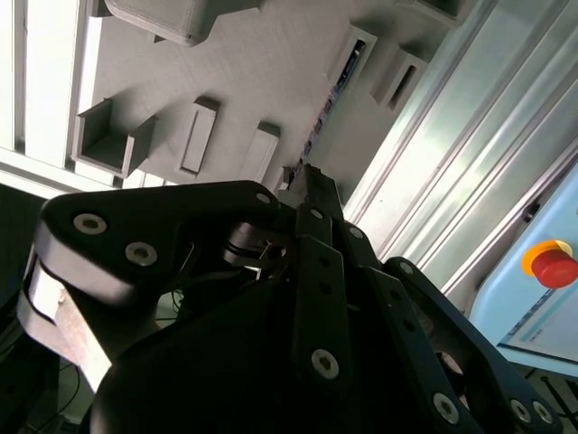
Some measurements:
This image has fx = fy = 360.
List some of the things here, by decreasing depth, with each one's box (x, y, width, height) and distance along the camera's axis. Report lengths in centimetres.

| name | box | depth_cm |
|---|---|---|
| light blue control box | [470, 165, 108, 212] | 32.4 |
| red emergency stop button | [531, 249, 47, 40] | 26.3 |
| gray slotted block | [239, 122, 41, 61] | 25.7 |
| gray slotted block | [71, 99, 85, 79] | 25.6 |
| gray slotted block | [177, 97, 42, 78] | 24.6 |
| gray slotted block | [370, 43, 57, 73] | 21.7 |
| gray slotted block | [325, 24, 53, 61] | 20.8 |

